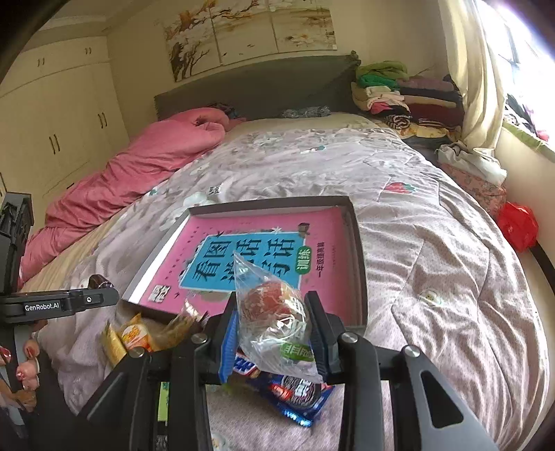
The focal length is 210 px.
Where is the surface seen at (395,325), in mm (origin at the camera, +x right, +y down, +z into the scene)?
(127, 87, 186)

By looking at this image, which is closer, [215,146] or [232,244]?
[232,244]

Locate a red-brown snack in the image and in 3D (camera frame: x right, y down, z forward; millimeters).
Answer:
[274, 312], at (0, 32, 94)

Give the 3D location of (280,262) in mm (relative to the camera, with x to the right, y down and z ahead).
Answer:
(7, 26, 278)

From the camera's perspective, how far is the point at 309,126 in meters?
1.172

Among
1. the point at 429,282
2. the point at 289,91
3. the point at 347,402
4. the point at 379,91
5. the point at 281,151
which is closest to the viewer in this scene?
the point at 347,402

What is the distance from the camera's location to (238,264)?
5.04 inches

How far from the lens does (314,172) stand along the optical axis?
51.9cm

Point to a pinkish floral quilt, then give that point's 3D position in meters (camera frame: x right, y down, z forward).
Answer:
(433, 264), at (0.209, 0.028, 0.224)

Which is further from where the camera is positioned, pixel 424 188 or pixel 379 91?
pixel 379 91

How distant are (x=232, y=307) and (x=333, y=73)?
83.46 inches

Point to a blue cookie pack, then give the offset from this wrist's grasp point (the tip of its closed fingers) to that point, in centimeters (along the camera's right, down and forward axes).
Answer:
(298, 396), offset (1.7, 8.6, 0.9)

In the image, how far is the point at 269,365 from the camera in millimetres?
98

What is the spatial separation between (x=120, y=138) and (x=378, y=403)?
3.190 metres

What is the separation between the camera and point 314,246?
289mm

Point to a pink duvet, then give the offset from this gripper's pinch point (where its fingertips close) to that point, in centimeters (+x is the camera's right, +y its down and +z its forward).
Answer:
(139, 173), offset (-51.1, -29.4, 52.3)

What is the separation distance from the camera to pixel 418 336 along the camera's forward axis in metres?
0.169

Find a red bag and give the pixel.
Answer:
[516, 226]

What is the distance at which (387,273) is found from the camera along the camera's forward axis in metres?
0.238

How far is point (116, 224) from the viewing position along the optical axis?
0.489 meters

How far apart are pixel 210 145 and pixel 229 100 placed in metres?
1.216

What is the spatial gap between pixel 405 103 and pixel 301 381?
5.911 ft
